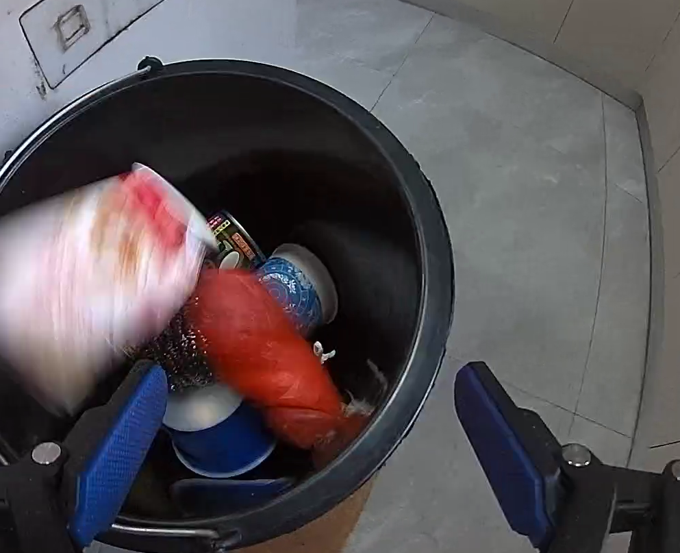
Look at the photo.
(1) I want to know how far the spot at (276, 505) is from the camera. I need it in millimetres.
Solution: 119 mm
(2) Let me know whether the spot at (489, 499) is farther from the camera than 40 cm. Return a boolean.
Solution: true
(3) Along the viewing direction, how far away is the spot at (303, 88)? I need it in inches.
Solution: 7.8 in
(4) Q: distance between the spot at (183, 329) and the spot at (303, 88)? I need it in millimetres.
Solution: 136 mm
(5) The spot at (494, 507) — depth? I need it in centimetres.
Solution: 70.7 cm
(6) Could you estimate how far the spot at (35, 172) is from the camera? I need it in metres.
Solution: 0.181 m
